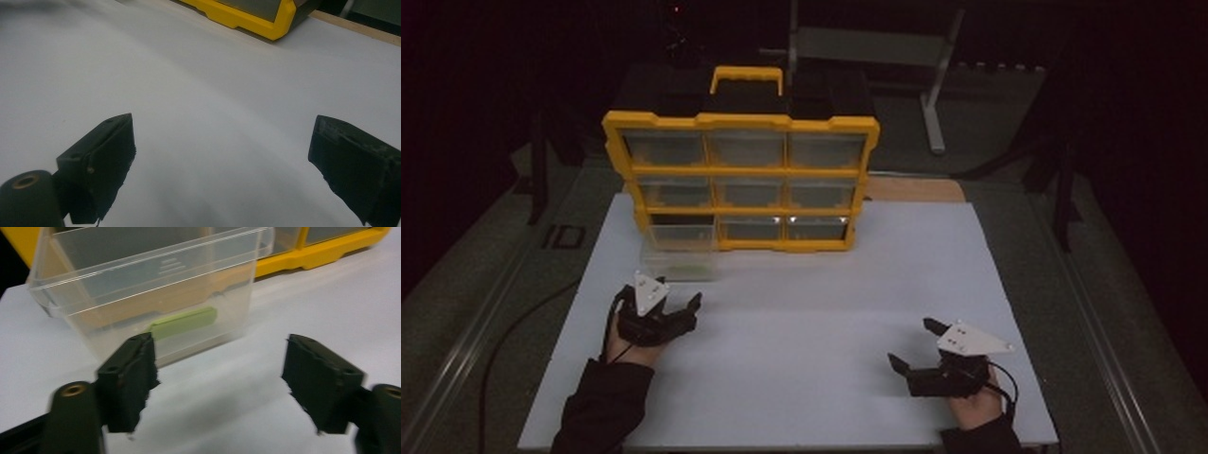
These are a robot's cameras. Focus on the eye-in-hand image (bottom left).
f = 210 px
Operator: Depth to the spot at [376, 375], please.
Robot: 6.2in from the camera.
Operator: How far back from the lens is the spot at [174, 377]?
Robot: It's roughly 6.6in from the lens.
Operator: Which has the larger distance to the camera, the drawer at pixel [141, 288] or the spot at [367, 293]?
Robot: The spot at [367, 293], it's more distant.
Operator: Distance of the spot at [329, 346] from camera < 16in?
Robot: Yes.
Operator: Which one is closer up, the spot at [44, 247] or the spot at [256, 394]?
Robot: The nearer one is the spot at [44, 247].
Operator: Looking at this photo, what's the depth of the spot at [77, 259]?
Robot: About 6.5in.
